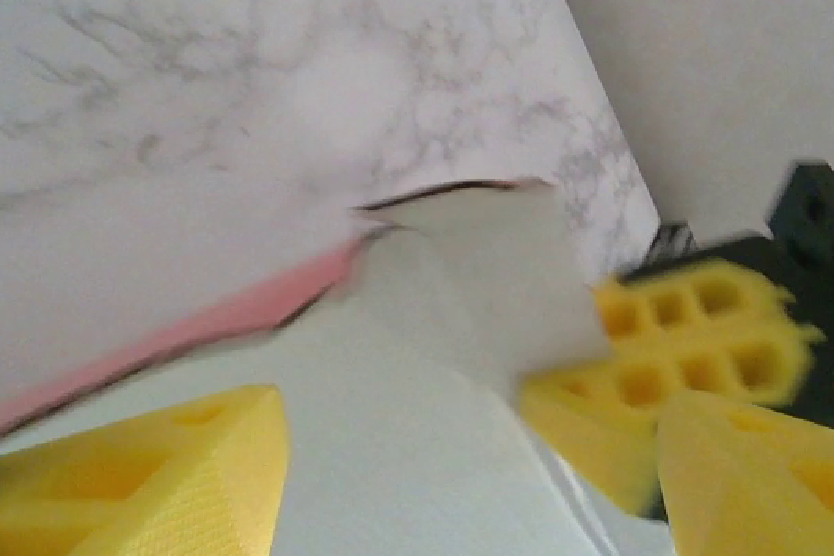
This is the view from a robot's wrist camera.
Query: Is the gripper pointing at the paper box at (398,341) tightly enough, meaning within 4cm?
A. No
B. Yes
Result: B. Yes
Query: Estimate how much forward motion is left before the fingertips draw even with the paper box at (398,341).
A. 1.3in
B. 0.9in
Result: A. 1.3in
